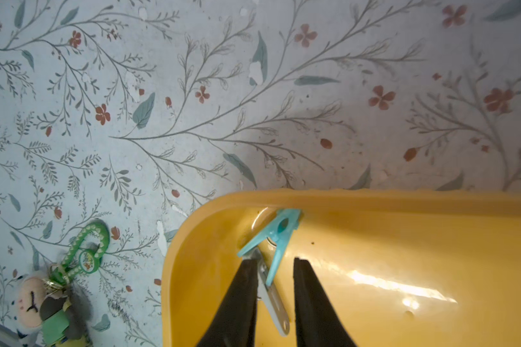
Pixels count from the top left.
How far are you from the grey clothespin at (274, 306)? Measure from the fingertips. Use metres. 0.069
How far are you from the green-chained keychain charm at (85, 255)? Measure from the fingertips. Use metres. 0.217
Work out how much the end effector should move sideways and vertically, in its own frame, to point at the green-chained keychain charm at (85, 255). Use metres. left: 0.182, down: 0.088
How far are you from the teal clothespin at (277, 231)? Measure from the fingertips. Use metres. 0.046
